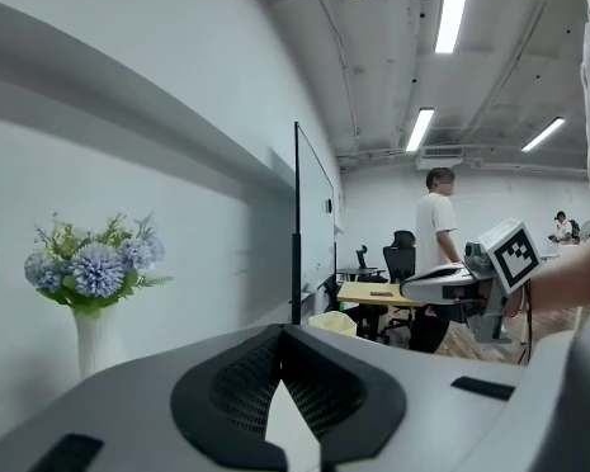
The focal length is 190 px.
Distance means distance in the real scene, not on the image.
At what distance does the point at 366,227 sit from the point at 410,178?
5.792 ft

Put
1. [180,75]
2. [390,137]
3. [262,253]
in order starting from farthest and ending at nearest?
[390,137] → [262,253] → [180,75]

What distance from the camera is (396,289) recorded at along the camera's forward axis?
5.160ft

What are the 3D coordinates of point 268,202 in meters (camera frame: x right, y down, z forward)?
(-0.180, -0.229, 1.269)

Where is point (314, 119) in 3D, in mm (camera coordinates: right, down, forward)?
(270, -1516, 2254)

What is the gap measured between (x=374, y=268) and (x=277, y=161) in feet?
12.326

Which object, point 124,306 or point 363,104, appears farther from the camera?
point 363,104

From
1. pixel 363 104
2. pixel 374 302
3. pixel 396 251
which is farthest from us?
pixel 363 104

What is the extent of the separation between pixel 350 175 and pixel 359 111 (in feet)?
6.930

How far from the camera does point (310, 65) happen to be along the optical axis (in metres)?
1.922

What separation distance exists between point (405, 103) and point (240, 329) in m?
4.005

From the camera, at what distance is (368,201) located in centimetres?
475.3

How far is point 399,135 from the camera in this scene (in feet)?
11.403

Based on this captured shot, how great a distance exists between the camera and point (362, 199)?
481.8 centimetres

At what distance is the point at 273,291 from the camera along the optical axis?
132.6 centimetres

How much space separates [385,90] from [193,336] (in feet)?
12.333

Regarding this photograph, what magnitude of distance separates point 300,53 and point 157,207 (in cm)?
245.7

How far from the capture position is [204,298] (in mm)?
722

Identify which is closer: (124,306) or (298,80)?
(124,306)

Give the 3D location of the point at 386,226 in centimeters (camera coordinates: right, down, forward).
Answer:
(223.2, -22.0, 446.5)

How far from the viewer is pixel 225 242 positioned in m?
0.856

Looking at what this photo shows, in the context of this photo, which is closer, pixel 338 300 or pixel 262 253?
pixel 262 253

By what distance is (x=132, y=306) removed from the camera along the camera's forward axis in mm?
431
